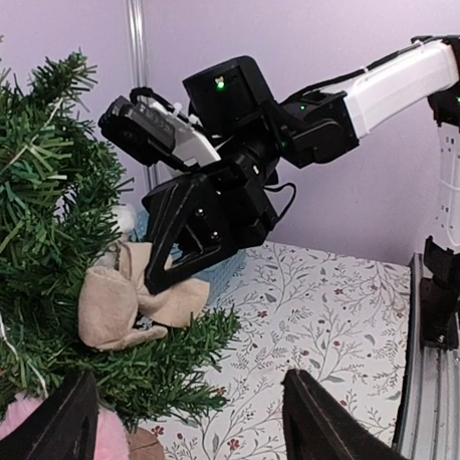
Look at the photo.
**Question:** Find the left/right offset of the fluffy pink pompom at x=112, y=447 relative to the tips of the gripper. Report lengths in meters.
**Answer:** left: 0.034 metres

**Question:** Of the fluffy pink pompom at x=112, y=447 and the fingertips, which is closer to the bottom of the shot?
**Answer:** the fluffy pink pompom at x=112, y=447

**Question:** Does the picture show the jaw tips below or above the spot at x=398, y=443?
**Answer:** above

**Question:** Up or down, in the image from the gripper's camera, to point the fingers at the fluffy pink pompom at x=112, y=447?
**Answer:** down

